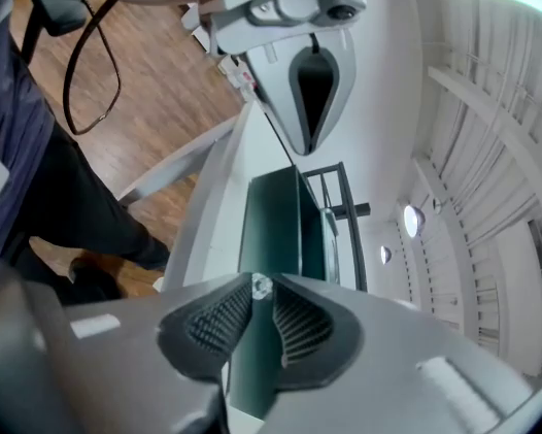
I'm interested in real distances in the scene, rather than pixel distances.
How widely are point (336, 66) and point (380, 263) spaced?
16.789ft

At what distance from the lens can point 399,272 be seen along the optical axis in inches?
139.96

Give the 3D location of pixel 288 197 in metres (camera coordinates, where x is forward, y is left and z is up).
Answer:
(0.158, -0.018, 0.020)

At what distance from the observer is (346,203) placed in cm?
132.4

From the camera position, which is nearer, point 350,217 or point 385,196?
point 350,217

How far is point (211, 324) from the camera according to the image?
0.070 metres

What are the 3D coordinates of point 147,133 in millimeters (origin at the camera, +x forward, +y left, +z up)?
(700, 739, 482)

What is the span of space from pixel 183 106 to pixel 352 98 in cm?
226.6

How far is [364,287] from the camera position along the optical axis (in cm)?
90.6

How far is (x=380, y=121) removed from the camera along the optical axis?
1.943 metres

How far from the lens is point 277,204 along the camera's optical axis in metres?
0.160

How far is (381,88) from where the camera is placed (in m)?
1.524

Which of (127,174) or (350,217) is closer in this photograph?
(127,174)

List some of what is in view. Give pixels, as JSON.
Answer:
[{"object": "thin green lid wall", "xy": [252, 362]}]

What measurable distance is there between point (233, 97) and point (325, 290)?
6.564ft

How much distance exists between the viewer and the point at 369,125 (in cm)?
204.9

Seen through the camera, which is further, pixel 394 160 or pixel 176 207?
pixel 394 160

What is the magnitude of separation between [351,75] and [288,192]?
0.418ft
